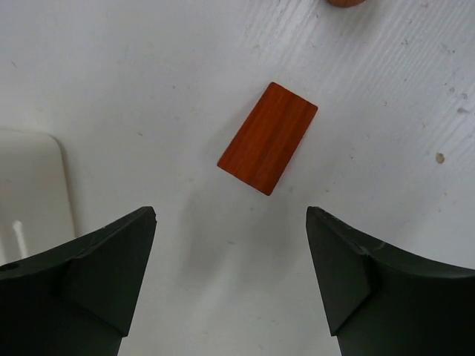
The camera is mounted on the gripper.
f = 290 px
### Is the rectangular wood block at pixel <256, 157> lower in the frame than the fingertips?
no

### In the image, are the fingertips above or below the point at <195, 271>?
above

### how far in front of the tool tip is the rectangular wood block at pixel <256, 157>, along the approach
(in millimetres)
16

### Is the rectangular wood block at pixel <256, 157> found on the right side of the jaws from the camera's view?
yes

